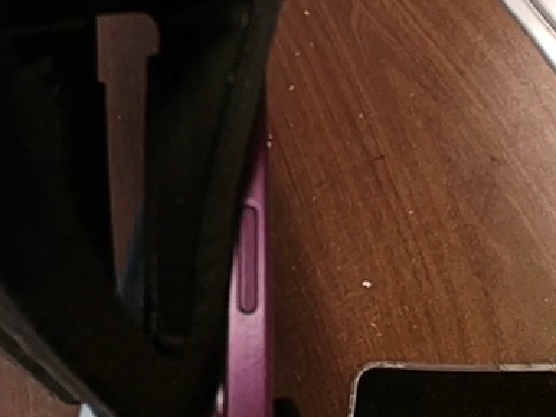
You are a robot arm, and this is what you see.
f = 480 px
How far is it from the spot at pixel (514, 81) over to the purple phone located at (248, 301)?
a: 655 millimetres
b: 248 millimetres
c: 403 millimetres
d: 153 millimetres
b
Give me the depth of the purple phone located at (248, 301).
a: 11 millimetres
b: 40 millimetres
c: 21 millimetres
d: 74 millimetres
d
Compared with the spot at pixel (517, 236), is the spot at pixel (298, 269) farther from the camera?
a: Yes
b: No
a
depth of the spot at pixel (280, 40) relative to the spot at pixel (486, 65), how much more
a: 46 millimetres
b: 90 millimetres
b
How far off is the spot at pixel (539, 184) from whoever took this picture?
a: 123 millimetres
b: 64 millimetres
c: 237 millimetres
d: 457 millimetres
c
